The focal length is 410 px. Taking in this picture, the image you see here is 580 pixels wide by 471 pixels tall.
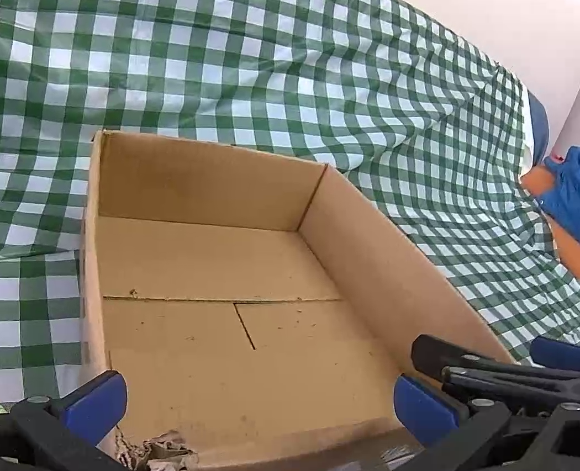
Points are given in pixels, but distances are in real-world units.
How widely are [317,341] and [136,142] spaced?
0.850ft

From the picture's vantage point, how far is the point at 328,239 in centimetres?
47.9

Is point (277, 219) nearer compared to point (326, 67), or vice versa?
point (277, 219)

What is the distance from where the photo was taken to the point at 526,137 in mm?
1150

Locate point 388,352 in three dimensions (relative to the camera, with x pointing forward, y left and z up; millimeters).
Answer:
(383, -97, -112)

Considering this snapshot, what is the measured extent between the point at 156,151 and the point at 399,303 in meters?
0.280

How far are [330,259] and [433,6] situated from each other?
848mm

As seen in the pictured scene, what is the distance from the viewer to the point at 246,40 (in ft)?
2.029

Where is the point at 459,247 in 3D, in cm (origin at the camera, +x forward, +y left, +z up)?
(79.2, -34.7, -1.8)

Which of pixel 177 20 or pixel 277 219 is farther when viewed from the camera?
pixel 177 20

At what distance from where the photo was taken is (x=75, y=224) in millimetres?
423

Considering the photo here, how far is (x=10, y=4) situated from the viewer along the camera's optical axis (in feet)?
1.328

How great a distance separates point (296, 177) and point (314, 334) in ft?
0.628

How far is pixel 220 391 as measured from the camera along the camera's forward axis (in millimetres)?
287

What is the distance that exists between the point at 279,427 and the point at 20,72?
0.523 metres

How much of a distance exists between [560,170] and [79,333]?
4.410 ft

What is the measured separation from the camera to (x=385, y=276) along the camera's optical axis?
0.400 meters

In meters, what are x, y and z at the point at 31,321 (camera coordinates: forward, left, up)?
(0.298, 0.223, -0.070)

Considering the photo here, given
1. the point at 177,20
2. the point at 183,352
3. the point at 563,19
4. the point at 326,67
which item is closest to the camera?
the point at 183,352

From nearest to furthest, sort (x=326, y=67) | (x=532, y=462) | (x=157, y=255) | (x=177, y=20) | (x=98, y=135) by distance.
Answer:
(x=532, y=462)
(x=98, y=135)
(x=157, y=255)
(x=177, y=20)
(x=326, y=67)

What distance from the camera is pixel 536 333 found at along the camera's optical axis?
605mm

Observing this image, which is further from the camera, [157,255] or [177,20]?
[177,20]

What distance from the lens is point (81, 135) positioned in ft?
1.726
